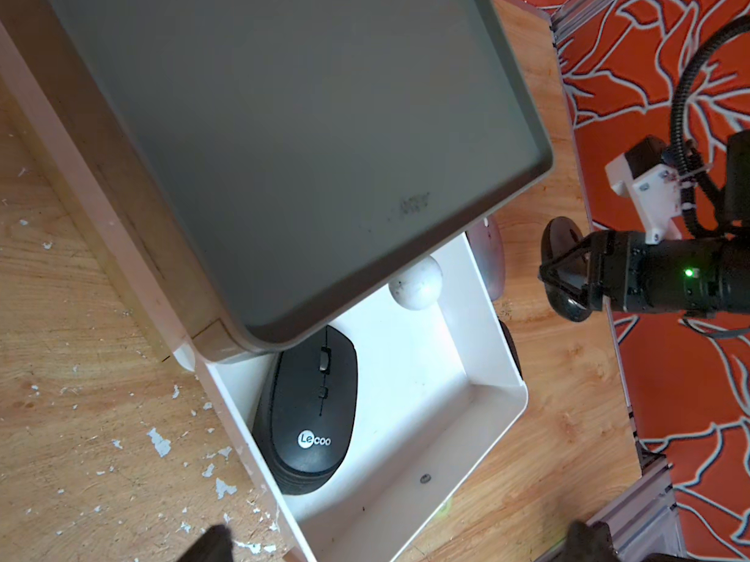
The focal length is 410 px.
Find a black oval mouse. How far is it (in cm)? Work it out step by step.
Location: (302, 426)
Edges: (260, 398), (353, 421)
Size in the image = √((353 - 260)² + (421 - 398)²) = 96 px
Physical size ≈ 5.9 cm
Distance from the camera = focal length × physical size / size in the image = 410 × 5.9 / 96 = 25.2 cm
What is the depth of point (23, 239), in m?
0.262
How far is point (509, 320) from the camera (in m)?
0.521
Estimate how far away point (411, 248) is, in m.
0.171
